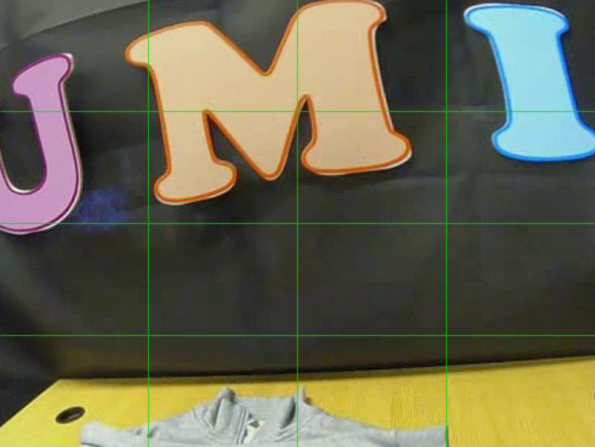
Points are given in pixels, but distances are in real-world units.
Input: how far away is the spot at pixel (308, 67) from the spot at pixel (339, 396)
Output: 552 millimeters.
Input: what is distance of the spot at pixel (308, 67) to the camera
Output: 640 millimeters.
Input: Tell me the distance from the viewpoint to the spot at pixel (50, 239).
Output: 720 millimeters.
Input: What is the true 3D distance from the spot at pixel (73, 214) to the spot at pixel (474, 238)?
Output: 629 millimeters.
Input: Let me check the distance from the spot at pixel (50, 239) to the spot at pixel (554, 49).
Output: 882 millimeters.
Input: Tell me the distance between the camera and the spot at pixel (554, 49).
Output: 600 millimeters.
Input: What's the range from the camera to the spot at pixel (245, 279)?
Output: 696 millimeters.
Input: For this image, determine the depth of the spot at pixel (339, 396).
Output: 638 millimeters.
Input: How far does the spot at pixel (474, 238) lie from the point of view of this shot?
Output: 641 millimeters.
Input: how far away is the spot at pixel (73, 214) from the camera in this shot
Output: 709 millimeters.
